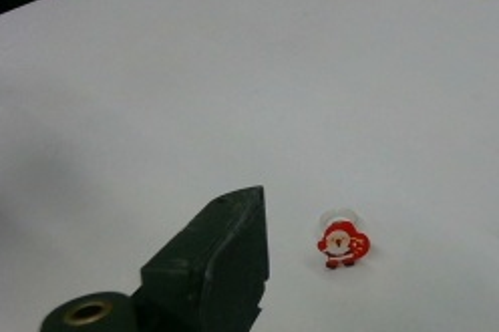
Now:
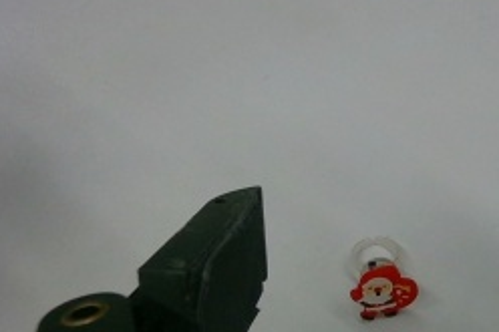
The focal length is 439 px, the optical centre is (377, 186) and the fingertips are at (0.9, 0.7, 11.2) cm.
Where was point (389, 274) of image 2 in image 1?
[347, 229]
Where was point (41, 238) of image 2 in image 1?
[68, 214]
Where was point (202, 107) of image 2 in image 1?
[203, 114]
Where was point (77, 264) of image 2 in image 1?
[98, 235]
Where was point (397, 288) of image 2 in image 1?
[353, 240]
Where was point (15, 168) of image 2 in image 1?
[45, 158]
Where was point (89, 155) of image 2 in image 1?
[107, 149]
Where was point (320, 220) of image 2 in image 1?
[297, 197]
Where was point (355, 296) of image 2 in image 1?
[320, 247]
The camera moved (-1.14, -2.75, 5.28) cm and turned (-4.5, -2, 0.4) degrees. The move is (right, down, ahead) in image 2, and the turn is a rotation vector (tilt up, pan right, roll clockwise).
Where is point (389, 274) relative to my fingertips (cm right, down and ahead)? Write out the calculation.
In image 1: (347, 229)
Lens distortion: small
With the camera's turn undone = (347, 229) rotated by (4.5, 2, -0.4) degrees = (363, 194)
Parallax in y = 194 - 274 = -80 px
Pixels from centre = 194 - 186 = 8 px
Depth = (focal length * move down - pixels from centre * move ahead) / parallax = (439 * (-2.75) - 8 * 5.28) / (-80) = (-1207.25 - 42.24) / (-80) = -1249.49 / (-80) = 15.6 cm
Right of the camera = (x - centre x) * depth / focal length = (389 - 377) * 15.6 / 439 = 0.4 cm
Down from the camera = (y - centre y) * depth / focal length = (274 - 186) * 15.6 / 439 = 3.1 cm
Offset = (right, down, depth) - fingertips = (0.4, 3.1, 15.6) - (0.9, 0.7, 11.2) = (-0.5, 2.4, 4.4) cm
Between the fingers? no
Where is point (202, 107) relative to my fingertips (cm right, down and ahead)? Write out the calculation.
In image 1: (203, 114)
Lens distortion: small
With the camera's turn undone = (203, 114) rotated by (4.5, 2, -0.4) degrees = (217, 80)
Parallax in y = 80 - 107 = -27 px
Pixels from centre = 80 - 186 = -106 px
Depth = (focal length * move down - pixels from centre * move ahead) / parallax = (439 * (-2.75) - (-106) * 5.28) / (-27) = (-1207.25 - (-559.68)) / (-27) = -647.57 / (-27) = 24.0 cm
Right of the camera = (x - centre x) * depth / focal length = (202 - 377) * 24.0 / 439 = -9.6 cm
Down from the camera = (y - centre y) * depth / focal length = (107 - 186) * 24.0 / 439 = -4.3 cm
Offset = (right, down, depth) - fingertips = (-9.6, -4.3, 24.0) - (0.9, 0.7, 11.2) = (-10.5, -5.0, 12.8) cm
Between the fingers? no
